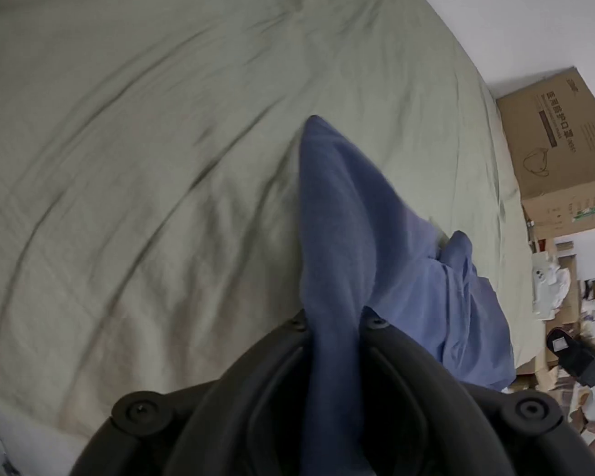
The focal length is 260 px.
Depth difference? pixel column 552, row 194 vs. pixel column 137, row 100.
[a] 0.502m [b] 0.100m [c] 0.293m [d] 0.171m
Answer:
a
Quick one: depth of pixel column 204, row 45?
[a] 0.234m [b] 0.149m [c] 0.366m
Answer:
b
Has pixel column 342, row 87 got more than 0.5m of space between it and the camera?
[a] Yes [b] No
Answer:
b
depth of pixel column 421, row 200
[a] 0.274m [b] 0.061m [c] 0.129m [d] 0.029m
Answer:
a
